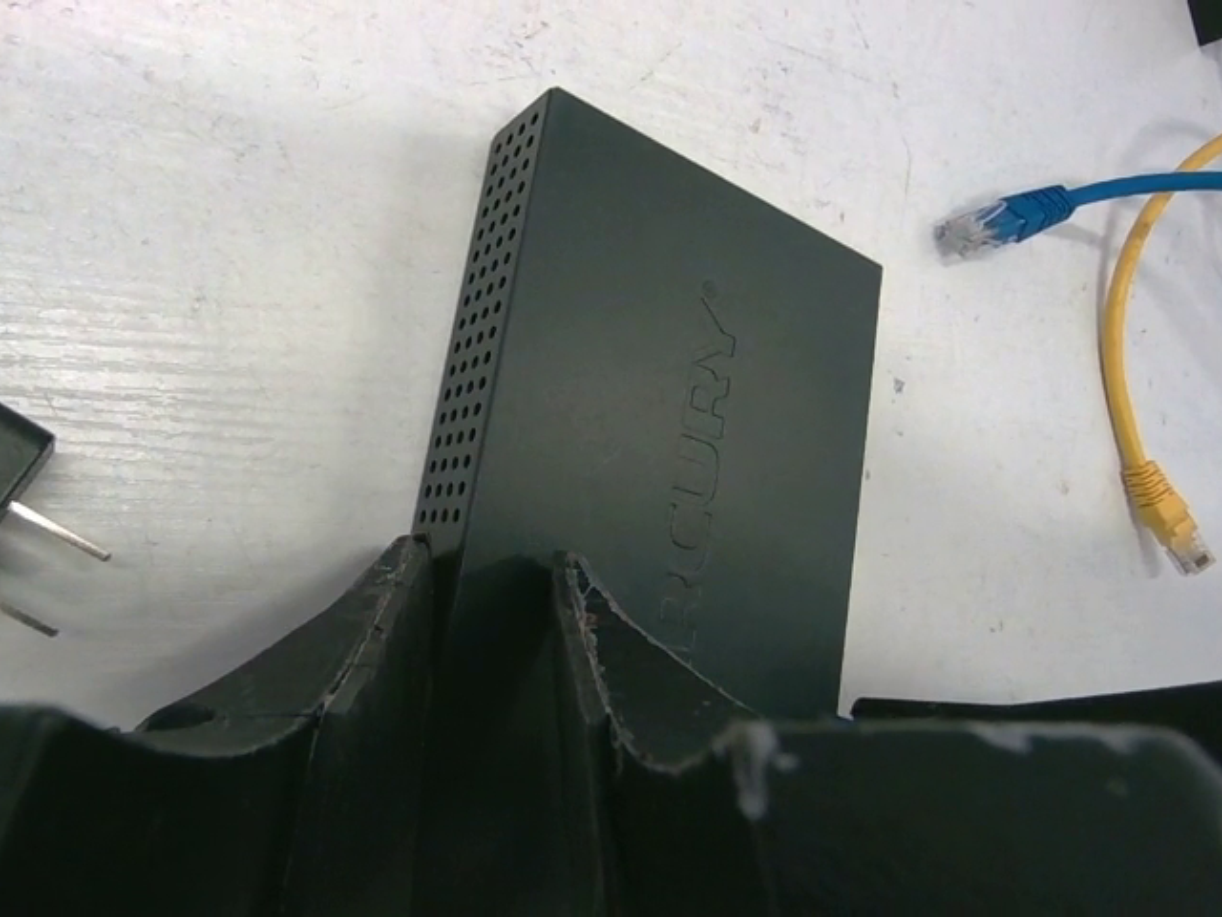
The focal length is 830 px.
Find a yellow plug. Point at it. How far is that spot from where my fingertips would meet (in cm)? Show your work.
Where the fingertips would meet: at (496, 563), depth ≈ 14.9 cm
Yellow plug: at (1161, 507), depth ≈ 29.9 cm
Forward = object depth - fingertip depth = 29.9 - 14.9 = 15.0 cm
Right of the fingertips ≈ 23.8 cm
Down from the fingertips ≈ -0.3 cm
Distance = √(forward² + right² + down²) = √(15.0² + 23.8² + (-0.3)²) = 28.1 cm
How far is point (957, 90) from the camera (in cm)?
27.0
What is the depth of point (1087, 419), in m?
0.298
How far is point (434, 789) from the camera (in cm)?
14.0
